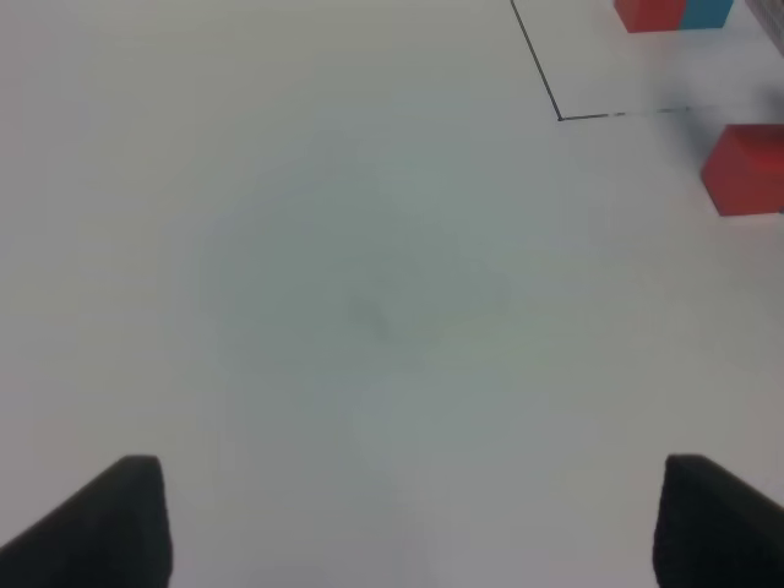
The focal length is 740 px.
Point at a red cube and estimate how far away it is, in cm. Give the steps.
Location: (746, 170)
Endpoints: (742, 125), (742, 214)
Size in the image = 214 - 125 = 89 px
Real size ≈ 5.6 cm
Depth = focal length * real size / size in the image = 740 * 5.6 / 89 = 46.6 cm
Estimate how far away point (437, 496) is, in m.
0.365
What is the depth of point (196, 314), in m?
0.431
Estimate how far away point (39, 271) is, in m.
0.450
